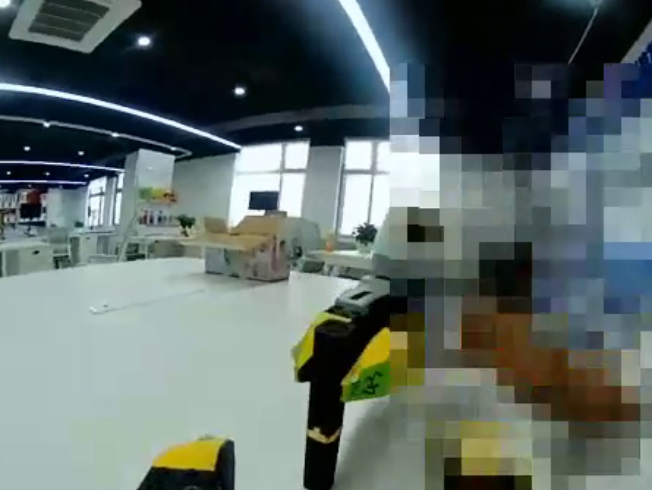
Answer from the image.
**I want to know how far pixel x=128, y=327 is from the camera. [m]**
Approx. 0.353 m.

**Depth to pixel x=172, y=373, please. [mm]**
Approx. 254 mm.

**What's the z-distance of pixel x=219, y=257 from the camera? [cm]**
Approx. 87.7 cm.

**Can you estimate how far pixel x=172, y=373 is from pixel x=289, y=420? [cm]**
Approx. 13.2 cm.

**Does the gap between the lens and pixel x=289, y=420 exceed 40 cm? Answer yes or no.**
No.

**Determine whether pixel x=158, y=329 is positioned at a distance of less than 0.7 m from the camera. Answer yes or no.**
Yes.

